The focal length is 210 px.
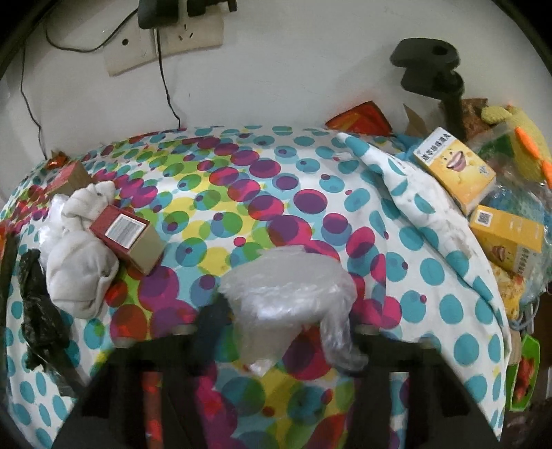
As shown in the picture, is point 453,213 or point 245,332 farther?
point 453,213

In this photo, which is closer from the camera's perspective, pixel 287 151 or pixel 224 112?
pixel 287 151

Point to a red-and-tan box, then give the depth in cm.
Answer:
(129, 238), 11.5 cm

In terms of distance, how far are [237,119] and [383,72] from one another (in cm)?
20.6

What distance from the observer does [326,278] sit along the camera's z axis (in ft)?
0.322

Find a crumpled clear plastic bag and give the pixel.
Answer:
[288,297]

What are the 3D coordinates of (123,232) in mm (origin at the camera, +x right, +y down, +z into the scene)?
(-103, -1, 117)

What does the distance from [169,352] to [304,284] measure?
66 millimetres

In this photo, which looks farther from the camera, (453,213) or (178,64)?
(178,64)

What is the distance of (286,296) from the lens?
0.092m

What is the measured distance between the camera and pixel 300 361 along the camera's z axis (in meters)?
0.102

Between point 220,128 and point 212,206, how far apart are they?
5.70 inches

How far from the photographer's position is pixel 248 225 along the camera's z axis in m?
0.158

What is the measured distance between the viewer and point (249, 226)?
158 millimetres

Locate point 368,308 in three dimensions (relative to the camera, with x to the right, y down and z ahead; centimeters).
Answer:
(5.1, 4.1, 10.4)

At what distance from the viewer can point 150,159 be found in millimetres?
217

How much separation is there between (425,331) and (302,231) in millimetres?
117

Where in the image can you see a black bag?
(37, 304)

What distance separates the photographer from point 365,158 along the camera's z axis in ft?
0.541

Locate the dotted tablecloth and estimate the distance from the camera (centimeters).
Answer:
[276, 193], 17.9 centimeters

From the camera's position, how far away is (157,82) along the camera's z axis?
0.637 ft

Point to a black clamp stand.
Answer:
(431, 69)
